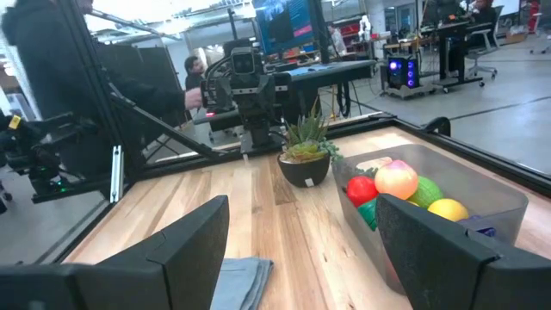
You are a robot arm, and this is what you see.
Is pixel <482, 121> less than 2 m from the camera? no
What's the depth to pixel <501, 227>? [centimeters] Roughly 24.9 cm from the viewpoint.
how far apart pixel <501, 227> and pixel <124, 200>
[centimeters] Around 69.3 cm.
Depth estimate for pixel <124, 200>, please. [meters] Pixel <124, 200> sits about 0.656 m away.
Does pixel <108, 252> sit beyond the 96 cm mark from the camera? no
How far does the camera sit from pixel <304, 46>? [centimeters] The camera is 107.4 cm from pixel <304, 46>.
